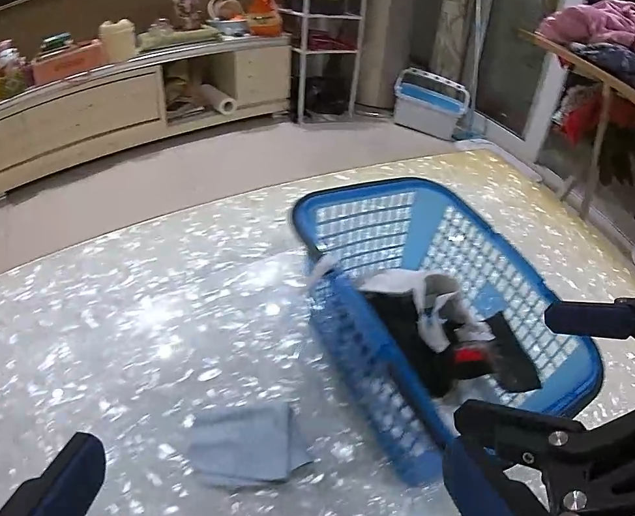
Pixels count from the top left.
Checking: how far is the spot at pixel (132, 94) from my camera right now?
about 138.6 centimeters
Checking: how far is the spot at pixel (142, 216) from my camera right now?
about 124.3 centimeters
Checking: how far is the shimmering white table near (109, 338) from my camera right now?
about 38.0 centimeters
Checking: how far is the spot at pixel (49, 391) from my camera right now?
about 32.1 centimeters
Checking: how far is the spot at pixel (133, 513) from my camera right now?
about 25.3 centimeters
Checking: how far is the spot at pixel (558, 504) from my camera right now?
about 7.9 centimeters
